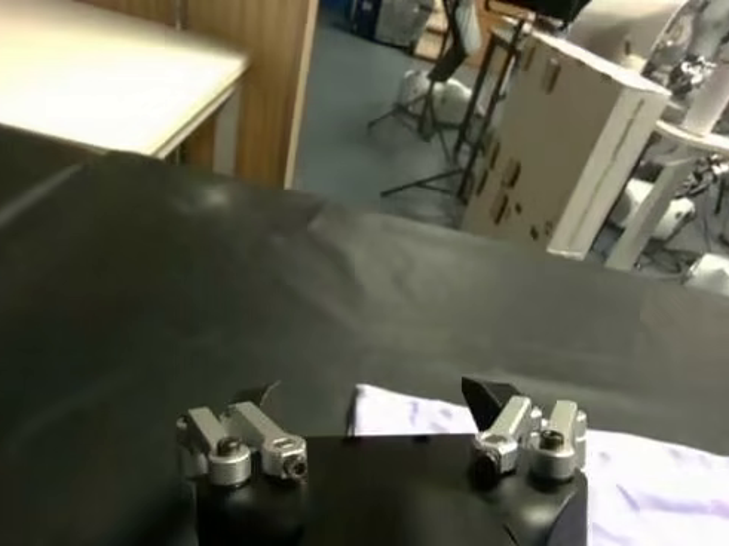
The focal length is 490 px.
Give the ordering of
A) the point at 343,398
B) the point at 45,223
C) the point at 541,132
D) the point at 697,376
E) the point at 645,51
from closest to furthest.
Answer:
the point at 343,398 < the point at 45,223 < the point at 697,376 < the point at 541,132 < the point at 645,51

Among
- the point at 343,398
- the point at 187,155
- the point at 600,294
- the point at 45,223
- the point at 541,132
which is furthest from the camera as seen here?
the point at 541,132

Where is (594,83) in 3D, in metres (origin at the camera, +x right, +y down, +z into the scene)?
(0.546, -0.449, 1.162)

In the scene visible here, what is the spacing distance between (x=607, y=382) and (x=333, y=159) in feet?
7.940

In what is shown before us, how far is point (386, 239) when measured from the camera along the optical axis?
44.6cm

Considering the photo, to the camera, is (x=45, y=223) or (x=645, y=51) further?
(x=645, y=51)

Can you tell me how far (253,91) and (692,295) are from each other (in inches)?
32.41

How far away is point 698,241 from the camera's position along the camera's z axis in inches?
110.63

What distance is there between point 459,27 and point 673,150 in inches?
96.03

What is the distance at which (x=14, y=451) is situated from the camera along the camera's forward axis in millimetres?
216

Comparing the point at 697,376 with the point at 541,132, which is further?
the point at 541,132

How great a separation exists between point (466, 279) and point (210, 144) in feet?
2.489

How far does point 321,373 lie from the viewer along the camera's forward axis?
299mm

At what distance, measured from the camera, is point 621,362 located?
38.0cm

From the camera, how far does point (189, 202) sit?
16.51 inches

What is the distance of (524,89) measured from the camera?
1569 millimetres

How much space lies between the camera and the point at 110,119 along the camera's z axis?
0.545 meters

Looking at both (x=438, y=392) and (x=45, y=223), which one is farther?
(x=45, y=223)

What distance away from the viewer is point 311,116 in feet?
10.272

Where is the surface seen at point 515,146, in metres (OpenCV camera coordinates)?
(0.489, -0.410, 1.584)

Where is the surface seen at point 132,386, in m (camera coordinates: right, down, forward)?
(-0.125, 0.061, 0.259)

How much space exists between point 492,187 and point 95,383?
64.74 inches

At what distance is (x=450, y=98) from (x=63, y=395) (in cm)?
353.4
